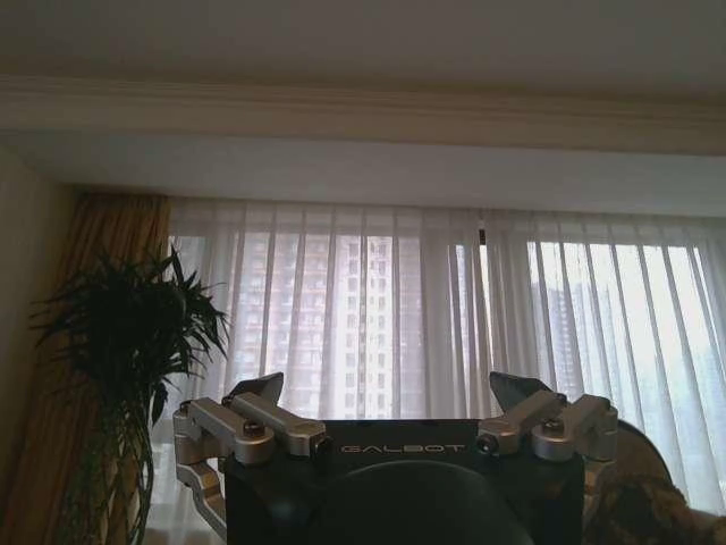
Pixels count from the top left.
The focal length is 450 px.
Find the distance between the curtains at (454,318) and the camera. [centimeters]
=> Maybe 269.4 cm.
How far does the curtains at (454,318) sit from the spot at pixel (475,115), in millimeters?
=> 1183 mm or so.
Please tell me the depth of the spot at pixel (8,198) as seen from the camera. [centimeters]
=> Roughly 210.6 cm.
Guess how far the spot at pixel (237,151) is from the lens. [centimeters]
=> It's 211.6 cm away.
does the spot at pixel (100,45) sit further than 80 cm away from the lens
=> Yes
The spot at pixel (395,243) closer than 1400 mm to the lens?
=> No
